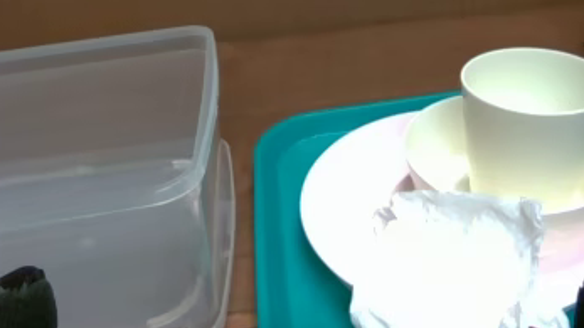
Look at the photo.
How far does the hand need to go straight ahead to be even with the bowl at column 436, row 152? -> 24.0cm
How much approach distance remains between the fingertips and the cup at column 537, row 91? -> 21.5cm
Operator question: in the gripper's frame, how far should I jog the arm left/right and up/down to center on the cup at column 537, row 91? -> Right by 12.8cm / down by 6.0cm
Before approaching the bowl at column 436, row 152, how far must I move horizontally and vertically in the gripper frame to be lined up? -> Right by 8.0cm / down by 11.5cm
